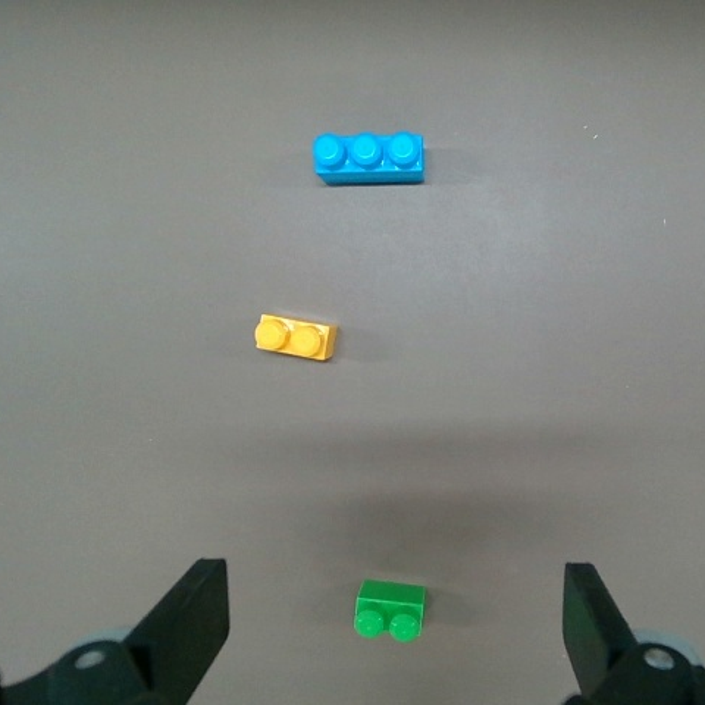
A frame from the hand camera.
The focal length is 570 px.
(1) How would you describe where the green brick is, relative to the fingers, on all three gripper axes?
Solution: left 3.2 cm, then down 20.0 cm, then forward 34.5 cm
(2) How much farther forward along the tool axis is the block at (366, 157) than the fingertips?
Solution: roughly 33.5 cm
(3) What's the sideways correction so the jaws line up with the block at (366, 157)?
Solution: left 4.8 cm
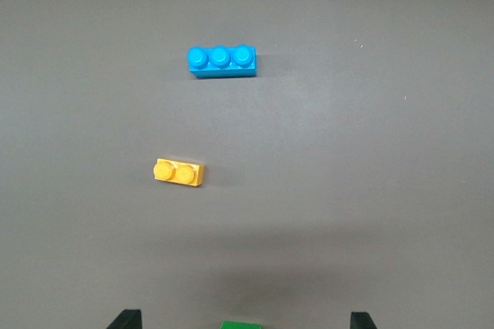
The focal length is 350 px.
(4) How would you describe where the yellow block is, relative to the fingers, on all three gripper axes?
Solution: left 12.7 cm, then up 5.2 cm, then forward 34.7 cm
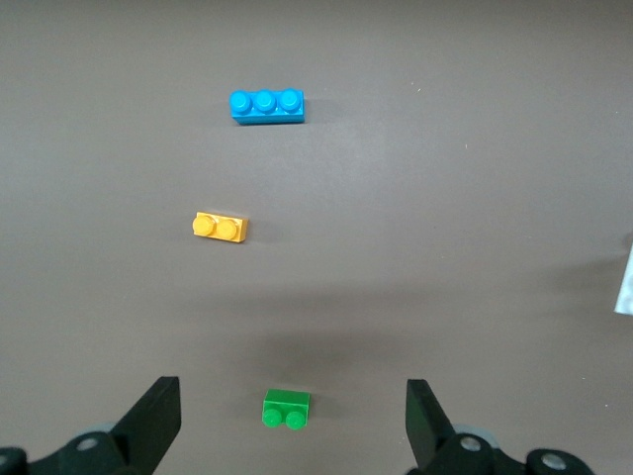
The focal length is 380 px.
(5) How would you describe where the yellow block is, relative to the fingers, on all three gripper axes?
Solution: left 12.7 cm, then up 5.2 cm, then forward 34.7 cm
